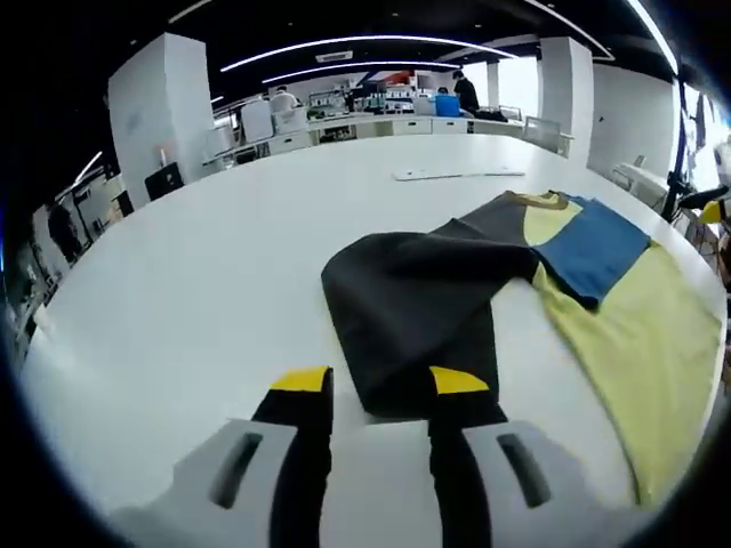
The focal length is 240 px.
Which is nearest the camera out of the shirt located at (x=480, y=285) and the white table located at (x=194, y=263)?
The shirt.
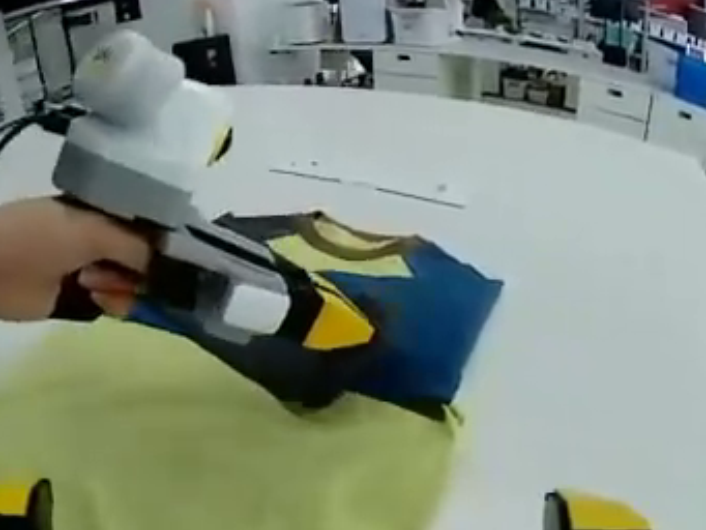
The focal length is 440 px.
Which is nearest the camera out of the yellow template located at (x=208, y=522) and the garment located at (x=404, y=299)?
The yellow template.
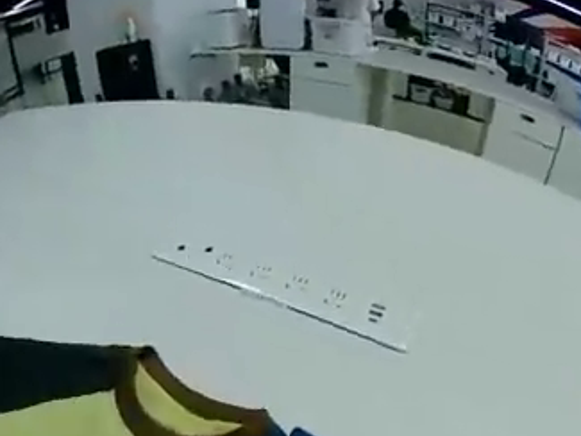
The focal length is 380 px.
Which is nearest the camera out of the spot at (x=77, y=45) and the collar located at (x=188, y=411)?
The collar located at (x=188, y=411).
